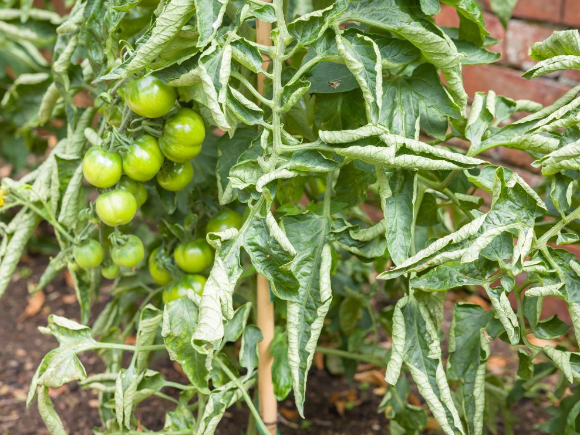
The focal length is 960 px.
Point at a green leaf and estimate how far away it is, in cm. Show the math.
Location: (309, 296)
Endpoints: (302, 415), (311, 212)
Size in pixels = √((311 − 302)² + (415 − 212)²) = 203 px
Real size ≈ 19.1 cm
Distance from the camera = focal length × real size / size in pixels = 960 × 19.1 / 203 = 90.3 cm
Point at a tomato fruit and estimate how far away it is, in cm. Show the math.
Location: (182, 136)
Endpoints: (172, 161), (192, 110)
Size in pixels = √((192 − 172)² + (161 − 110)²) = 55 px
Real size ≈ 5.3 cm
Distance from the camera = focal length × real size / size in pixels = 960 × 5.3 / 55 = 92.5 cm
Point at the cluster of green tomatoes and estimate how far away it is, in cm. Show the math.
Location: (132, 191)
Endpoints: (149, 75), (166, 301)
Size in pixels = √((166 − 149)² + (301 − 75)²) = 227 px
Real size ≈ 22.0 cm
Distance from the camera = focal length × real size / size in pixels = 960 × 22.0 / 227 = 93.0 cm
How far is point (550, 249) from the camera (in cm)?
88.2
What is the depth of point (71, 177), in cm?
102.2
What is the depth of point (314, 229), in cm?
92.6
